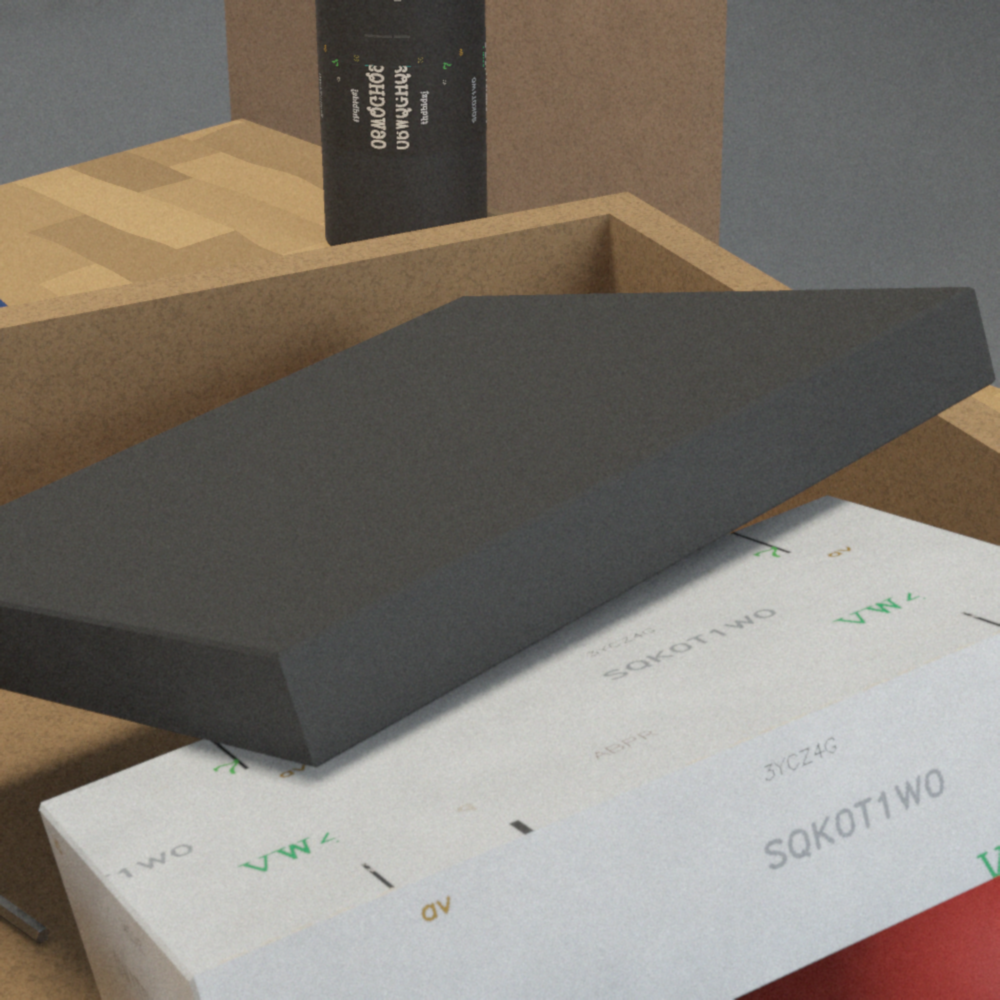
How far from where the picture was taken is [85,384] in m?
0.665

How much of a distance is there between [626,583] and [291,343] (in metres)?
0.242

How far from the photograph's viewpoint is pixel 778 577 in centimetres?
46.2

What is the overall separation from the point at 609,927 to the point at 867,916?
47 mm

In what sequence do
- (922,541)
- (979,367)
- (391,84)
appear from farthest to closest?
1. (391,84)
2. (979,367)
3. (922,541)

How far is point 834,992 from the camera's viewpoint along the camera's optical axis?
432mm

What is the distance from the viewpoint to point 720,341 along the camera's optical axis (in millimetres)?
539

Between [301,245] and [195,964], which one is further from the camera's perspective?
[301,245]

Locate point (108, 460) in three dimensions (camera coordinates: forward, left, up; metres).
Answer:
(0.596, 0.094, 0.009)

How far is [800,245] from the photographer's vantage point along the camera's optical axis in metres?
3.242

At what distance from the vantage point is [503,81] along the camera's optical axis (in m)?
2.089

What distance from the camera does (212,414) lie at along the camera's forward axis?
2.007 ft

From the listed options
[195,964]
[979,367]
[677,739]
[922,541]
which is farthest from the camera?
[979,367]

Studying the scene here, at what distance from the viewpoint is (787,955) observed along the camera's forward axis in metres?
0.402

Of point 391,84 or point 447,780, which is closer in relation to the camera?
point 447,780

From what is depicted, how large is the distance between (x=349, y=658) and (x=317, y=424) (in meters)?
0.148

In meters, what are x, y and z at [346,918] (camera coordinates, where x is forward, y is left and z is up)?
(0.370, 0.023, -0.062)

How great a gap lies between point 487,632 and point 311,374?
188mm

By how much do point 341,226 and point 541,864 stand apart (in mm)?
543

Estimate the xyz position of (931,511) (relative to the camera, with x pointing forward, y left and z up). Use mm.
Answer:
(605, -105, -3)

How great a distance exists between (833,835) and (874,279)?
2782 millimetres

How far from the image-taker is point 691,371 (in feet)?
1.711

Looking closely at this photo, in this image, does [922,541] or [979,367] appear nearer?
[922,541]
